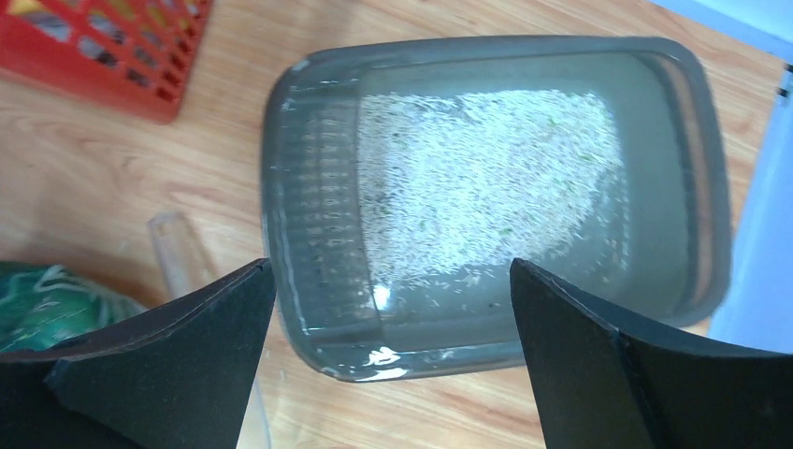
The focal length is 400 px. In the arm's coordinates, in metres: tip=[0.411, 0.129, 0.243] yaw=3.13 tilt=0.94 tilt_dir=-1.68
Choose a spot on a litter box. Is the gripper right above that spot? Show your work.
Litter box: pixel (645, 257)
Where the gripper would land: (358, 258)
Offset right in the picture ≈ 0.271 m
Offset up in the picture ≈ -0.004 m
Picture right, in the arm's axes = (cos(yaw), sin(yaw)) = (cos(3.13), sin(3.13)) = (-1.000, 0.012)
Picture up, in the arm's axes = (-sin(yaw), cos(yaw)) = (-0.012, -1.000)
Move = offset right × picture right + offset up × picture up = 0.271 × (-1.000, 0.012) + (-0.004) × (-0.012, -1.000) = (-0.271, 0.007) m
Goal = tip + move = (0.411, 0.129) + (-0.271, 0.007) = (0.140, 0.136) m
Distance to move = √((-0.271)² + 0.007²) = 0.271 m
Lined up (within 0.02 m)? 0.271 ≥ 0.02, so no
